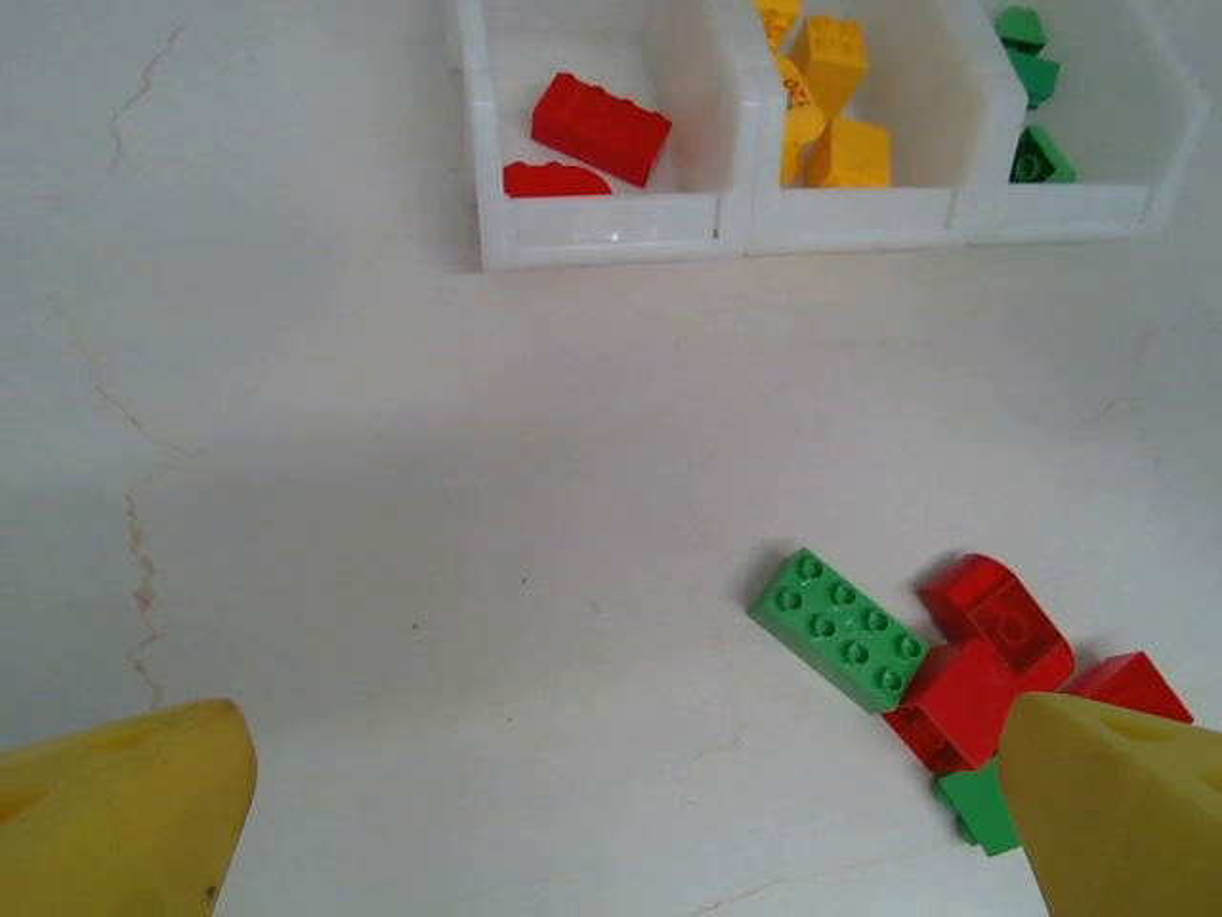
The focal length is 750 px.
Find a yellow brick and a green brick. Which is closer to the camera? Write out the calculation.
Yellow brick: pixel (850, 157), depth ~ 36.7 cm
Green brick: pixel (812, 610), depth ~ 29.1 cm
Comparison: 29.1 < 36.7
Closer to the camera: green brick
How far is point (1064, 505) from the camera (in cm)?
35.2
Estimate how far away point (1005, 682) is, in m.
0.28
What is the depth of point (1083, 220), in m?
0.38
